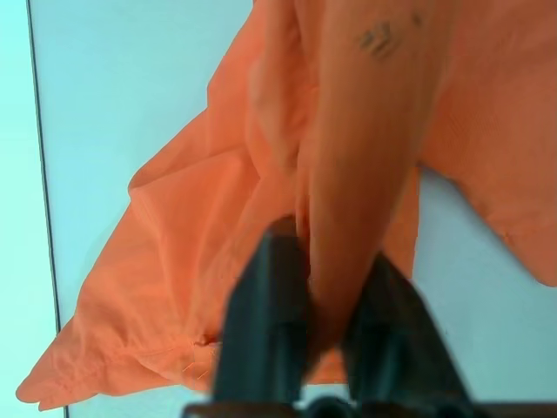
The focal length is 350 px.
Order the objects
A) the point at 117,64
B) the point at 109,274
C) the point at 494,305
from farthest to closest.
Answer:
1. the point at 117,64
2. the point at 109,274
3. the point at 494,305

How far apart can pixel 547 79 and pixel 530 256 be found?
65 millimetres

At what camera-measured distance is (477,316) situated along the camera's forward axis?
14.6cm

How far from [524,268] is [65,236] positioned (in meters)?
0.263

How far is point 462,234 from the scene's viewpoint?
0.147 metres

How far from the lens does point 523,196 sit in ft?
0.407

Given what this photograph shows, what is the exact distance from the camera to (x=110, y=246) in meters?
0.177

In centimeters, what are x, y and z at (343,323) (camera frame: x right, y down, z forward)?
(1.3, 2.2, 6.6)

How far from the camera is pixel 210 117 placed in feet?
0.501

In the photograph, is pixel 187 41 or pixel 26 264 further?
pixel 26 264

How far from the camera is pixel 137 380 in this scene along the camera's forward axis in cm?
17.9

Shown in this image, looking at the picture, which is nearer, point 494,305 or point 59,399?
point 494,305

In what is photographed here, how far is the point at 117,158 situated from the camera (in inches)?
8.49

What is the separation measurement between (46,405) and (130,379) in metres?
0.061

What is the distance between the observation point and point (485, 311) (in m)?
0.145

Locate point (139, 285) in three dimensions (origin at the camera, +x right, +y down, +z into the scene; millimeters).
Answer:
(-67, 37, 167)

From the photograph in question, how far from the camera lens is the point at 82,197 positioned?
22.7cm

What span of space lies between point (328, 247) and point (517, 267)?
0.404ft

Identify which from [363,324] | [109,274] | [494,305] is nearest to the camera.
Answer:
[363,324]

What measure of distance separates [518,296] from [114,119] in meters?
0.238

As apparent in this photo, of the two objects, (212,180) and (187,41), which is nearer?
(212,180)

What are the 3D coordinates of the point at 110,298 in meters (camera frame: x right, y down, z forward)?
(-0.086, 0.046, 0.176)

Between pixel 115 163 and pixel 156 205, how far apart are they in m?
0.084
